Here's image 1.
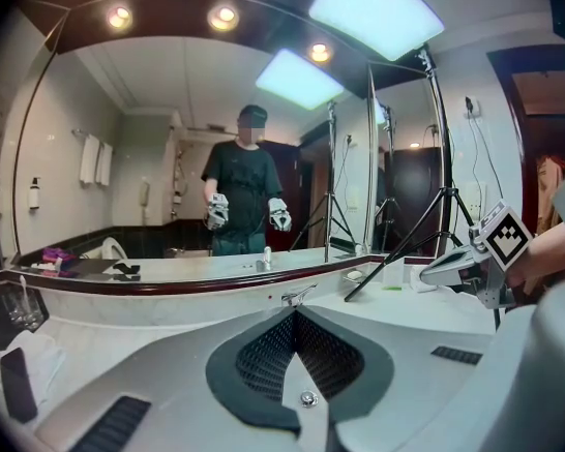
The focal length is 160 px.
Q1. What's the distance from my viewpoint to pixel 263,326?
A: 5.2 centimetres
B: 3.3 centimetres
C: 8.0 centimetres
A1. C

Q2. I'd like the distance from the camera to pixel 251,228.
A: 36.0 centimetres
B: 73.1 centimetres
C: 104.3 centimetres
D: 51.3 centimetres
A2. C

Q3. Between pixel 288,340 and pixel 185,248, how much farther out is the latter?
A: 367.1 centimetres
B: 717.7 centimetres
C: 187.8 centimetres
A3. C

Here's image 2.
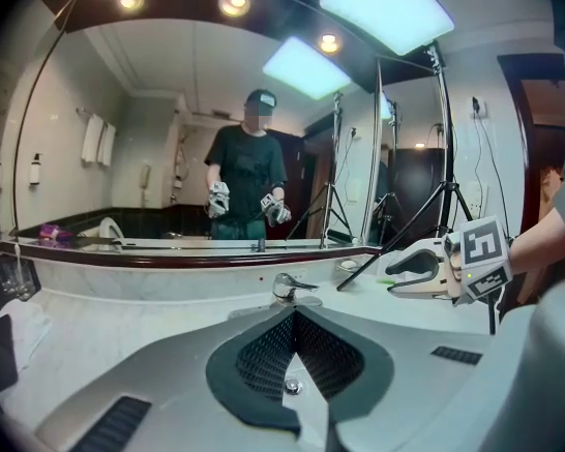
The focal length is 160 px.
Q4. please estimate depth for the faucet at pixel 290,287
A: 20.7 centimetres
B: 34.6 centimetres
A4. B

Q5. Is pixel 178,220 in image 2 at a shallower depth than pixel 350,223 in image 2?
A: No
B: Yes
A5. A

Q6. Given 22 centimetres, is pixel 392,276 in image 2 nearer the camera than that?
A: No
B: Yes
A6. A

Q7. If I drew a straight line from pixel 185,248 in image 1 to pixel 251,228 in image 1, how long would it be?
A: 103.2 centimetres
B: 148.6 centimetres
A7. B

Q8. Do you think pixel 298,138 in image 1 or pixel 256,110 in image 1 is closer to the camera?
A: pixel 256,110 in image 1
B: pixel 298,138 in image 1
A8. A

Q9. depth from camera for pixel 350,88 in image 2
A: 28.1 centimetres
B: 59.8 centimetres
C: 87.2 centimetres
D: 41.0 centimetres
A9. C

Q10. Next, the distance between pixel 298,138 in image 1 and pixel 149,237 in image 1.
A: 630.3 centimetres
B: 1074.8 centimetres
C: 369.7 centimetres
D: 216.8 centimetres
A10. D

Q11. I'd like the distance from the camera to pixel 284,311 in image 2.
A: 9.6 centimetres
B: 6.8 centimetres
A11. A

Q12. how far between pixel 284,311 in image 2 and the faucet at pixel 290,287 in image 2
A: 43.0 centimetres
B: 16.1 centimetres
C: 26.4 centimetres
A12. C

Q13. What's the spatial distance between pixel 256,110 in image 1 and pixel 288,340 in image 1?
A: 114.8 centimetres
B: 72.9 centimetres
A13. A

